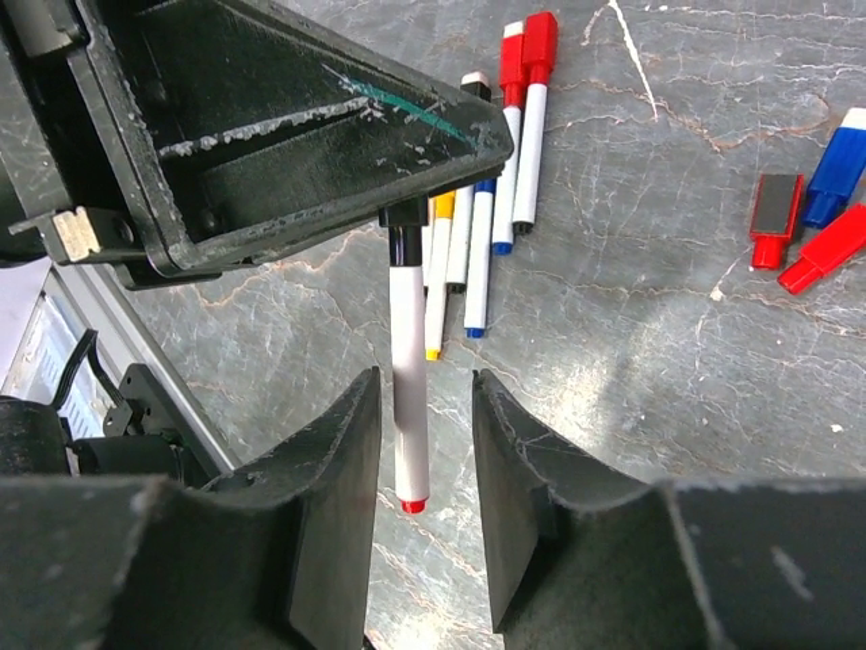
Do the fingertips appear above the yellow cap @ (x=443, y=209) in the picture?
no

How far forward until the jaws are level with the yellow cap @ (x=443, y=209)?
about 0.134 m

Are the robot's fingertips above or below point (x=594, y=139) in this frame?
below

